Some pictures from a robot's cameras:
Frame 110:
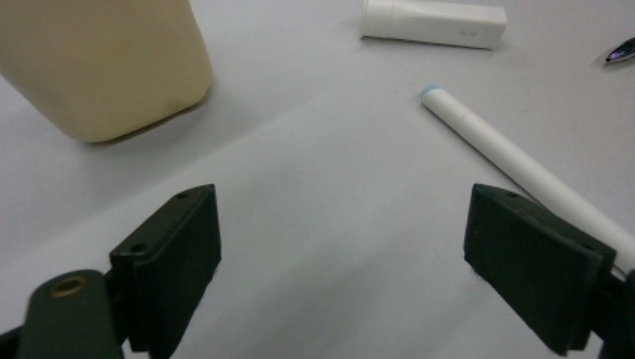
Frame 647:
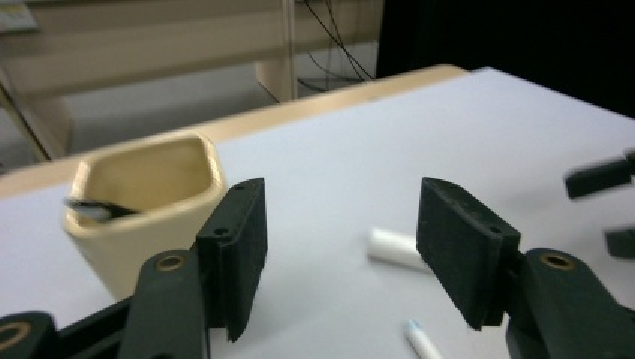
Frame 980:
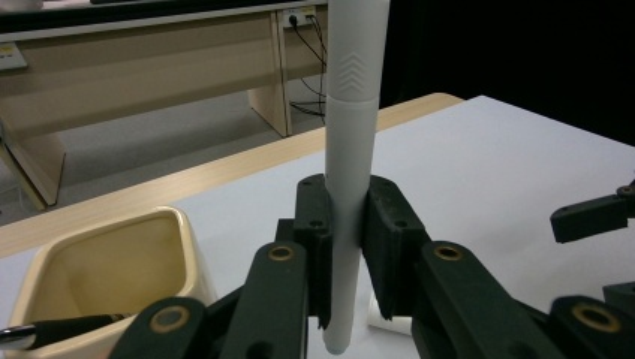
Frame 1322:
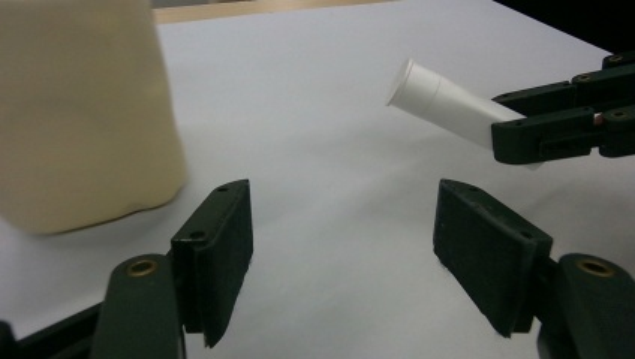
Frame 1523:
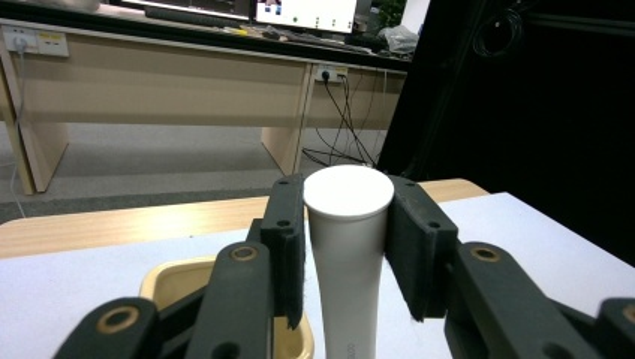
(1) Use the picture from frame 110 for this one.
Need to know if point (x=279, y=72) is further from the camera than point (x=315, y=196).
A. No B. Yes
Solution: B.
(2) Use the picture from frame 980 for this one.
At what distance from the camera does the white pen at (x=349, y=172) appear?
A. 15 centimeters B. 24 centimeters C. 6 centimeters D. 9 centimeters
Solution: D.
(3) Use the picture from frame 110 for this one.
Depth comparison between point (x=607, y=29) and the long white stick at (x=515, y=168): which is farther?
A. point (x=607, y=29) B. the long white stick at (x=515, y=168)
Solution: A.
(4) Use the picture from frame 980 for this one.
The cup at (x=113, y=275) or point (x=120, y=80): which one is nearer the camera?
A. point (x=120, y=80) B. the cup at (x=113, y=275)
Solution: B.
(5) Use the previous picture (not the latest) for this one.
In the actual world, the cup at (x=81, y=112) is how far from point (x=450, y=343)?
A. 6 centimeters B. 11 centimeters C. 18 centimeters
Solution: C.
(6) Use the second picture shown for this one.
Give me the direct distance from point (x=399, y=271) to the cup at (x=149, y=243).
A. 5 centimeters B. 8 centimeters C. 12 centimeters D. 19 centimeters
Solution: D.
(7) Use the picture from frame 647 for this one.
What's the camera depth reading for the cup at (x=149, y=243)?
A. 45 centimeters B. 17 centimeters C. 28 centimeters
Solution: B.
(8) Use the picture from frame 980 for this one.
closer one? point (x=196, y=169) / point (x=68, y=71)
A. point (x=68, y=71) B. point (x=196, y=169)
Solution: B.
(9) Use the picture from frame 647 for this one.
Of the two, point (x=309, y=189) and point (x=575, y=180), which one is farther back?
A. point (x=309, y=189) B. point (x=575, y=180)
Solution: A.
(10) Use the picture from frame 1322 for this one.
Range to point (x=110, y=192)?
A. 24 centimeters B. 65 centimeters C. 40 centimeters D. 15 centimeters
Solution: D.
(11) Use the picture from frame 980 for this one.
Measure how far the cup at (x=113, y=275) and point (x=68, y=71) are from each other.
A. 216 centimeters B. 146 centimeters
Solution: B.
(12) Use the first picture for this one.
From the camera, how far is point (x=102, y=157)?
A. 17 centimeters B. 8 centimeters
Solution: A.
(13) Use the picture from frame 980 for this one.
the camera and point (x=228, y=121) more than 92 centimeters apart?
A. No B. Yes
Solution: B.
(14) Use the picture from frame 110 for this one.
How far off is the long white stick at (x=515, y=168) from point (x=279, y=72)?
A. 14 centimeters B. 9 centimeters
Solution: A.
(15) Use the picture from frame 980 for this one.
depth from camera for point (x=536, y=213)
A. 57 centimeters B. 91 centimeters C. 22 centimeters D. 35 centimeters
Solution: D.
